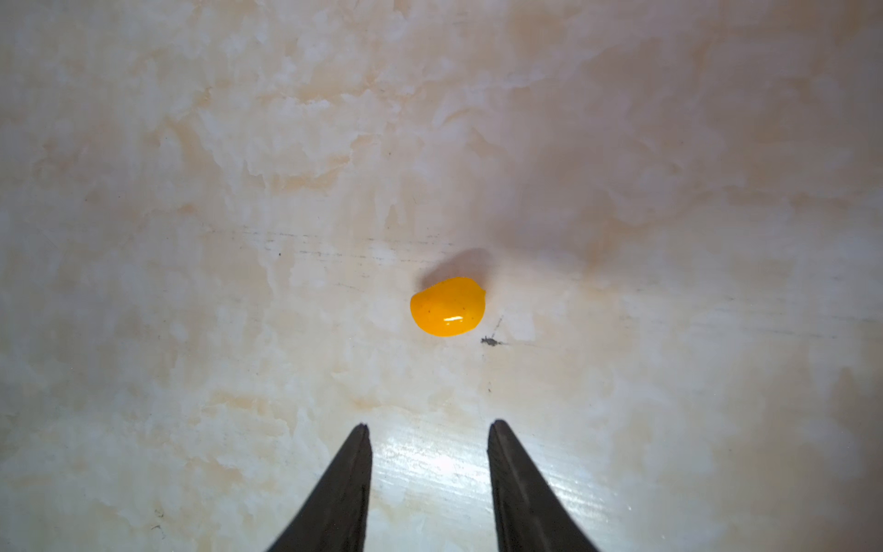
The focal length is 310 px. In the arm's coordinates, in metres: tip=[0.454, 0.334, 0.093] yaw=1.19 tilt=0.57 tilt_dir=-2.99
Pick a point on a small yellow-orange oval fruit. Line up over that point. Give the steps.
Small yellow-orange oval fruit: pixel (449, 305)
Going straight down, the gripper lands at: (475, 371)
Error right in the image ≈ -0.009 m
Error up in the image ≈ 0.035 m
Image right, in the arm's axes = (cos(yaw), sin(yaw)) = (cos(1.19), sin(1.19)) = (0.372, 0.928)
Image up, in the arm's axes = (-sin(yaw), cos(yaw)) = (-0.928, 0.372)
Move = error right * image right + error up * image up = -0.009 * (0.372, 0.928) + 0.035 * (-0.928, 0.372) = (-0.036, 0.005) m
Target = tip + move = (0.454, 0.334) + (-0.036, 0.005) = (0.418, 0.339) m
Distance to move = sqrt((-0.036)^2 + 0.005^2) = 0.036 m
Already lined up (within 0.02 m)? 0.036 >= 0.02, so no
